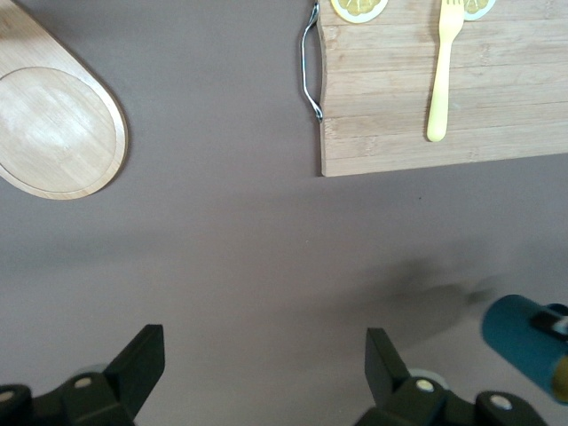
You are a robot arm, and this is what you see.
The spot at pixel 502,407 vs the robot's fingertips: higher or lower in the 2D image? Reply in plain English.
The spot at pixel 502,407 is lower in the 2D image.

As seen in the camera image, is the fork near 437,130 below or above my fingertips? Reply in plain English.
The fork near 437,130 appears above the fingertips in the camera image.

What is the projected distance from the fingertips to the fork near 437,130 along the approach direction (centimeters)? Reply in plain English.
The forward distance from the fingertips along the tool axis to the fork near 437,130 is 23.5 centimeters.

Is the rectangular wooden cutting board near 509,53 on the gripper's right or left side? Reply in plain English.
Relative to my fingers, the rectangular wooden cutting board near 509,53 is on my right.

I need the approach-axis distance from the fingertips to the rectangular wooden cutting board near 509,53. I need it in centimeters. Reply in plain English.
In the pointing direction, the distance still to close between the jaws and the rectangular wooden cutting board near 509,53 is 23.9 centimeters.

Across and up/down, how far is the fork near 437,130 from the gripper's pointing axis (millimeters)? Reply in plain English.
To center the fork near 437,130 on the tool axis, the gripper moves 180 millimeters right and 139 millimeters up.

